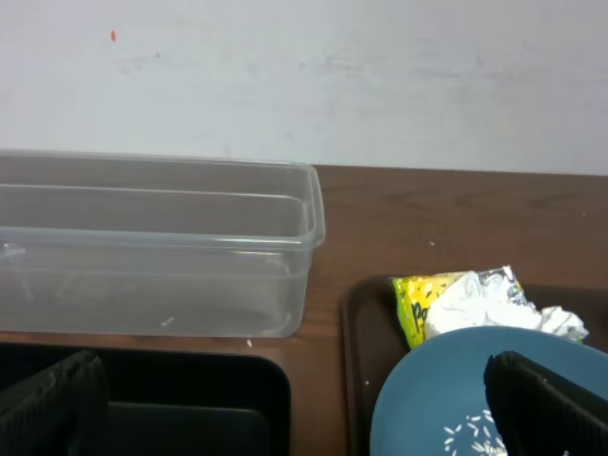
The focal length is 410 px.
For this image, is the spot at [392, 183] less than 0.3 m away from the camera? no
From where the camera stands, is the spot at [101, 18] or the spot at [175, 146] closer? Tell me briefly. Looks like the spot at [101, 18].
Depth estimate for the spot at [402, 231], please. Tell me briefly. Depth: 0.477 m.
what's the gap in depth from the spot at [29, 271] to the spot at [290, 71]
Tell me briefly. Depth difference is 0.276 m.
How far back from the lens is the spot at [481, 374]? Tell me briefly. Around 0.273 m.
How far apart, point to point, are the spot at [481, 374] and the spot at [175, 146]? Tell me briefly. It's about 0.494 m.
